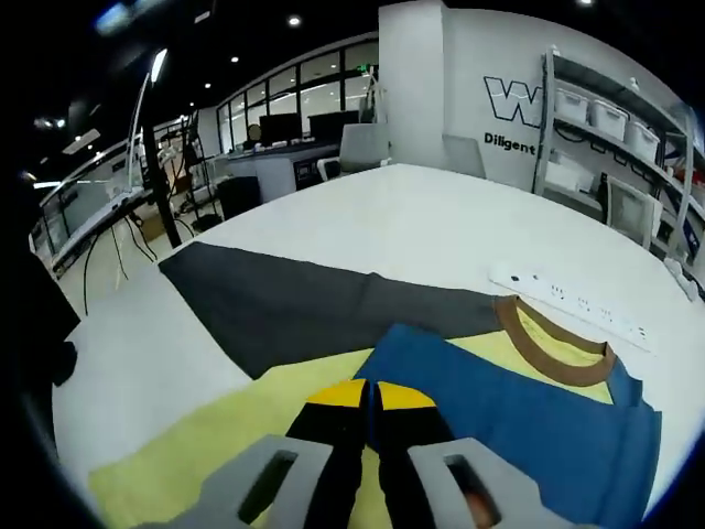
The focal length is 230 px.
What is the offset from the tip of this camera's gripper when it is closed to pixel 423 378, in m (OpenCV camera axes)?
(0.025, 0.010, 0.008)

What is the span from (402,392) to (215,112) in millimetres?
7480

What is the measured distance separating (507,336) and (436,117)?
7.287ft

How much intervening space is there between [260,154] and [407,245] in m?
2.133

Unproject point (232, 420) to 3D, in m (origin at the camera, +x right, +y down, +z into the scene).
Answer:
(-0.081, 0.088, 0.105)

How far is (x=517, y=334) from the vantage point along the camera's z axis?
0.159 meters

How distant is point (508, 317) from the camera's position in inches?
6.84

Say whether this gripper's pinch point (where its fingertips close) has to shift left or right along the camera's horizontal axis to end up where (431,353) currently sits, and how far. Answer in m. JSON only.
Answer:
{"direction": "right", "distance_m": 0.034}

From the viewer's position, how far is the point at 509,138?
5.305 ft

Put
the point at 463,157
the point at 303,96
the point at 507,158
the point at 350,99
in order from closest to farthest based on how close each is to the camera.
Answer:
1. the point at 463,157
2. the point at 507,158
3. the point at 350,99
4. the point at 303,96

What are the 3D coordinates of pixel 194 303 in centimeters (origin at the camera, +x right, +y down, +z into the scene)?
(-18.2, 2.9, 19.7)

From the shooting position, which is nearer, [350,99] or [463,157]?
[463,157]

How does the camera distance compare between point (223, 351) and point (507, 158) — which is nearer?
point (223, 351)

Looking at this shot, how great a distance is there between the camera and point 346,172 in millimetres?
1946

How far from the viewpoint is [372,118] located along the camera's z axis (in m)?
1.885

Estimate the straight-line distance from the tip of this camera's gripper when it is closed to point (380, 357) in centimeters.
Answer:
2.2

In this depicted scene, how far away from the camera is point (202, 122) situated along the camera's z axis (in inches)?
160.64

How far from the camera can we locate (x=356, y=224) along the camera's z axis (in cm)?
34.2

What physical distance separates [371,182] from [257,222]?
32.1cm

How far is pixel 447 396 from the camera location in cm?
12.5

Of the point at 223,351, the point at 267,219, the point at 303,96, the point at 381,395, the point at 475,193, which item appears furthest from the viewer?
the point at 303,96

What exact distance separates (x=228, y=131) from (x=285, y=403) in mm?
6909

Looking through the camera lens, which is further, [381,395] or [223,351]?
[223,351]

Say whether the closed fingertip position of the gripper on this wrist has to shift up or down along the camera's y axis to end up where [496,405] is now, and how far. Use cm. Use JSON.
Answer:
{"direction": "down", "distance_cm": 2.7}

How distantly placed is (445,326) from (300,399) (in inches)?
4.72

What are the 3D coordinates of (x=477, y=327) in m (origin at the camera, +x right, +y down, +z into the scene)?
(0.090, 0.042, 0.171)

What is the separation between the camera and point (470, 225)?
1.118 feet
